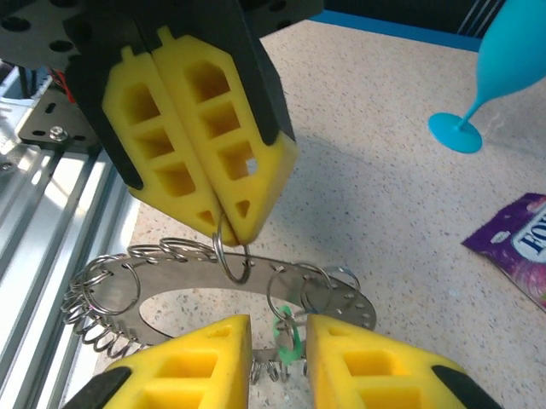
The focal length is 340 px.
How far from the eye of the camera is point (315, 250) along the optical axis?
29.7 centimetres

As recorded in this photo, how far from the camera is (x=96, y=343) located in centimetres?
21.9

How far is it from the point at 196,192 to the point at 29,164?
27.4 cm

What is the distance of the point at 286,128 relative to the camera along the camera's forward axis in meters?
0.102

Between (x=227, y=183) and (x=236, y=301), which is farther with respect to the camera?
(x=236, y=301)

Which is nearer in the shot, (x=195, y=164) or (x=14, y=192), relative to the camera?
(x=195, y=164)

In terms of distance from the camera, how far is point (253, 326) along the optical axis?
0.249 meters

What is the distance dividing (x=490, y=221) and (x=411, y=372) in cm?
35.7

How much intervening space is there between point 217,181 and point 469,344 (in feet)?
0.900

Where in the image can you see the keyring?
[183,276]

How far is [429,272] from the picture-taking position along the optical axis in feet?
0.999

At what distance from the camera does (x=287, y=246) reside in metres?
0.293

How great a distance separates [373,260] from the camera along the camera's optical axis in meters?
0.301

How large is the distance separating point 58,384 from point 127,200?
0.481ft

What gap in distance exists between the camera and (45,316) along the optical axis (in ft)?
0.751

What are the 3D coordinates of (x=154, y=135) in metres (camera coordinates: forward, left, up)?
(0.098, 0.035, 0.021)

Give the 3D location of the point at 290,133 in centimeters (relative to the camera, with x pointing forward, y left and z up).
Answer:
(10.6, -0.5, 2.4)

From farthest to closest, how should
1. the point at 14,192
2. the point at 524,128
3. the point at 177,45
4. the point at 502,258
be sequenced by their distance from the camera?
the point at 524,128
the point at 502,258
the point at 14,192
the point at 177,45
